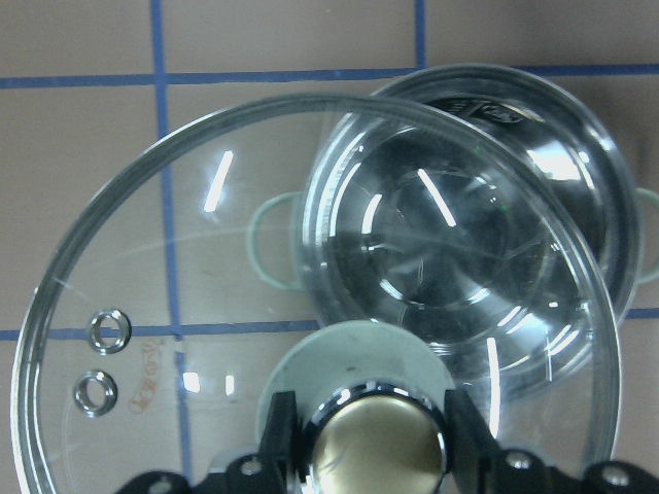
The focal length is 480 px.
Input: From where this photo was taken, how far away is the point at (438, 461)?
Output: 5.6in
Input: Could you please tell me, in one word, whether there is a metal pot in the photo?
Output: Yes
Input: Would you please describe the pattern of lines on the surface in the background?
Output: Dark blue lines cross at right angles to form a grid.
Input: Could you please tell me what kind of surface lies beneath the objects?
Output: A beige tiled surface
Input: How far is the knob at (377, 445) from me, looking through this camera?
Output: 5.6in
